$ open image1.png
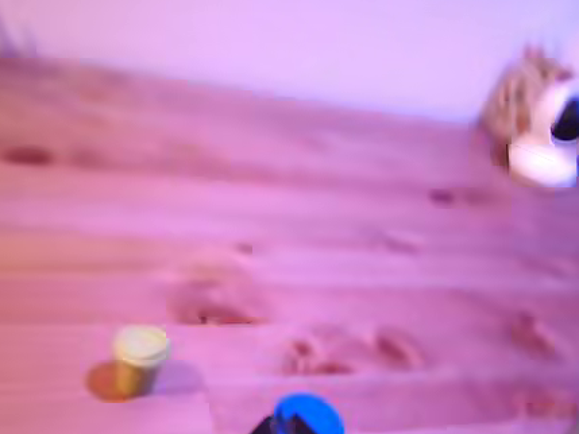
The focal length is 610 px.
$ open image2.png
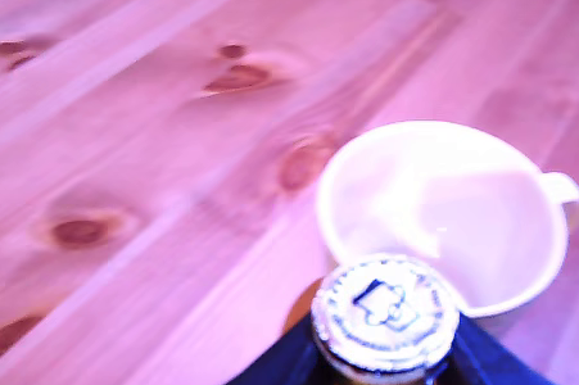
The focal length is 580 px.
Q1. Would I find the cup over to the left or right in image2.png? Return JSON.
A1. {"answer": "right"}

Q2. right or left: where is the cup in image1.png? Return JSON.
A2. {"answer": "left"}

